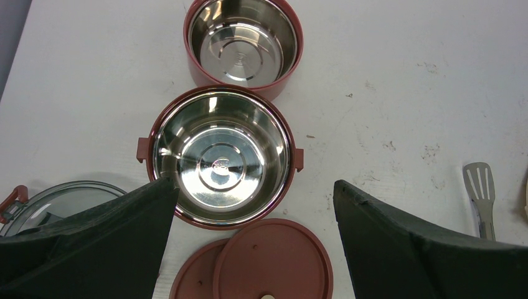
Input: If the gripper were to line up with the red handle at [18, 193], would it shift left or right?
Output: Looks like left.
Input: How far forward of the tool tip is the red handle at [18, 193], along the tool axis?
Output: About 2.4 inches, forward only.
